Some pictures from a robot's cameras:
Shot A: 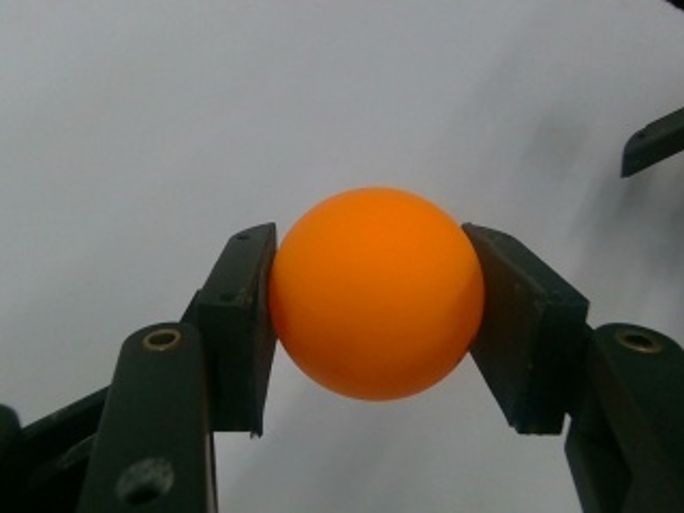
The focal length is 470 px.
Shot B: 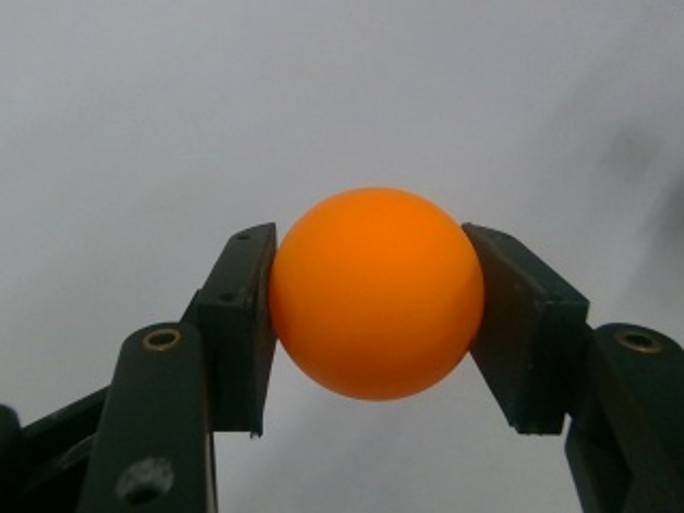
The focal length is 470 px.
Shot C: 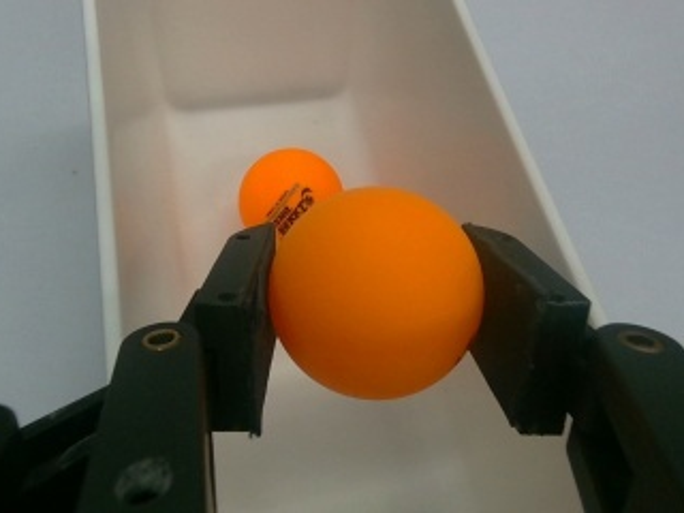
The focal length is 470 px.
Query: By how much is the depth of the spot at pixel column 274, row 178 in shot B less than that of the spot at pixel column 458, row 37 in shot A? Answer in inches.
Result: 1.7 inches
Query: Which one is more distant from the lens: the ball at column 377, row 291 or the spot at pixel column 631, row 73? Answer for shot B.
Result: The spot at pixel column 631, row 73
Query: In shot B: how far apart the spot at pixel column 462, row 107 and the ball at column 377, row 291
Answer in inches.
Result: ~9.6 inches
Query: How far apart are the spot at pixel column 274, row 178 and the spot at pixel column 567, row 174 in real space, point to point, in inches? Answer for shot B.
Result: ~7.1 inches
